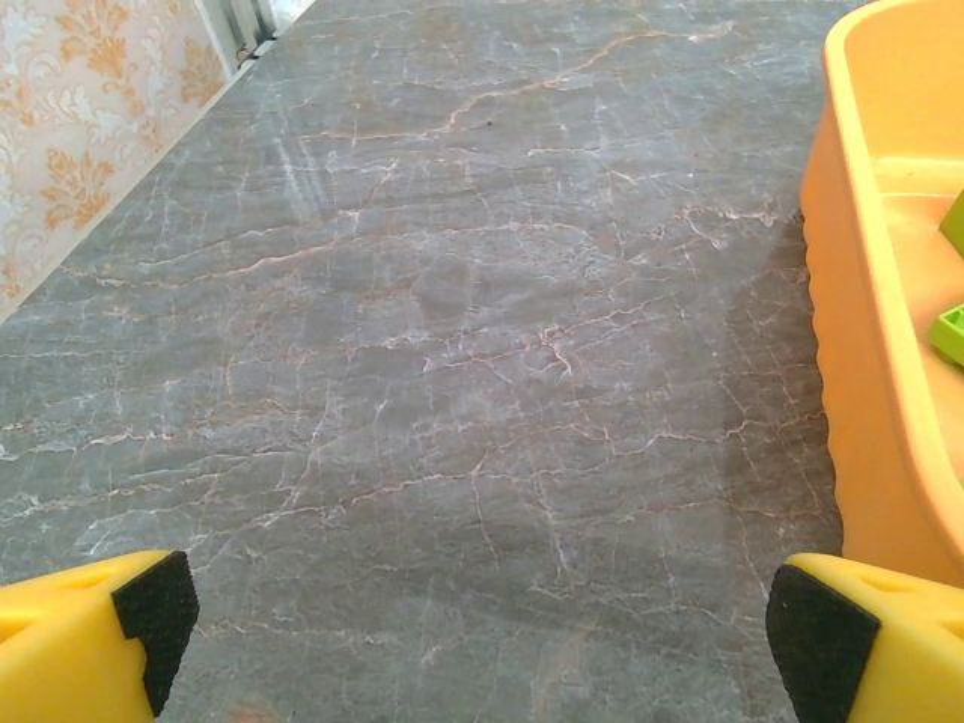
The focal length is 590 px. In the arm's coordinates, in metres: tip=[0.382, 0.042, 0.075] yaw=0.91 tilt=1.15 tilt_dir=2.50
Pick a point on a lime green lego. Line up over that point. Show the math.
Lime green lego: pixel (945, 335)
Going straight down, the gripper lands at: (498, 677)
Offset right in the image ≈ 0.140 m
Offset up in the image ≈ 0.089 m
Image right, in the arm's axes = (cos(yaw), sin(yaw)) = (cos(0.91), sin(0.91)) = (0.614, 0.790)
Image up, in the arm's axes = (-sin(yaw), cos(yaw)) = (-0.790, 0.614)
Move = offset right * image right + offset up * image up = 0.140 * (0.614, 0.790) + 0.089 * (-0.790, 0.614) = (0.016, 0.165) m
Goal = tip + move = (0.382, 0.042) + (0.016, 0.165) = (0.398, 0.207) m
Distance to move = sqrt(0.016^2 + 0.165^2) = 0.166 m
Already lined up (within 0.02 m)? 0.166 >= 0.02, so no
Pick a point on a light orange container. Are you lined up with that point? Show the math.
Light orange container: pixel (898, 482)
Going straight down, the gripper lands at: (498, 677)
Offset right in the image ≈ 0.080 m
Offset up in the image ≈ 0.021 m
Image right, in the arm's axes = (cos(yaw), sin(yaw)) = (cos(0.91), sin(0.91)) = (0.614, 0.790)
Image up, in the arm's axes = (-sin(yaw), cos(yaw)) = (-0.790, 0.614)
Move = offset right * image right + offset up * image up = 0.080 * (0.614, 0.790) + 0.021 * (-0.790, 0.614) = (0.033, 0.076) m
Goal = tip + move = (0.382, 0.042) + (0.033, 0.076) = (0.415, 0.118) m
Distance to move = sqrt(0.033^2 + 0.076^2) = 0.083 m
Lined up (within 0.02 m)? 0.083 >= 0.02, so no
